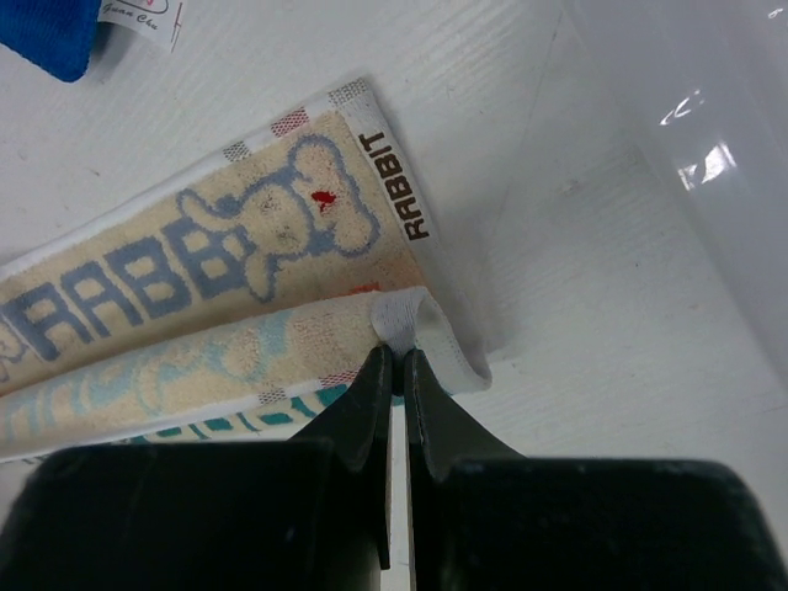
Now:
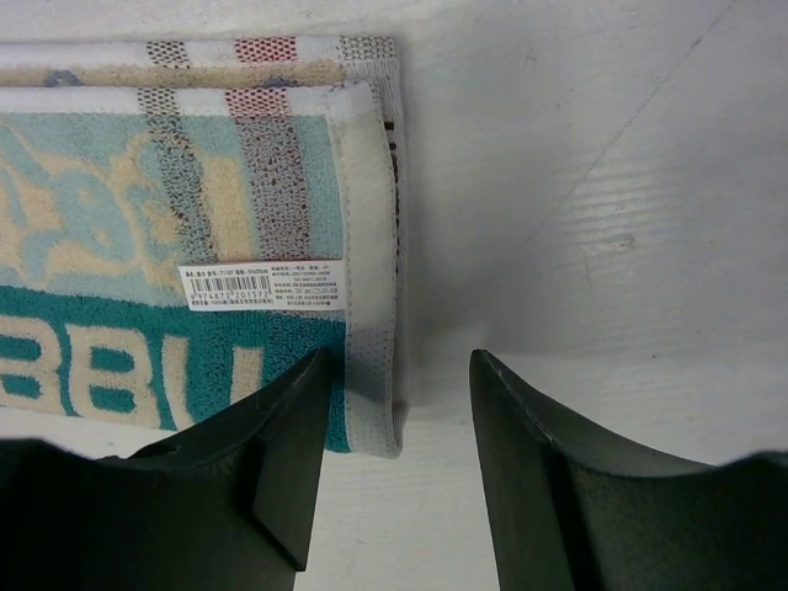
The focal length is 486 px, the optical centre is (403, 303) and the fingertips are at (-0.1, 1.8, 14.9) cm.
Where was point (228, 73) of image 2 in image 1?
[273, 147]
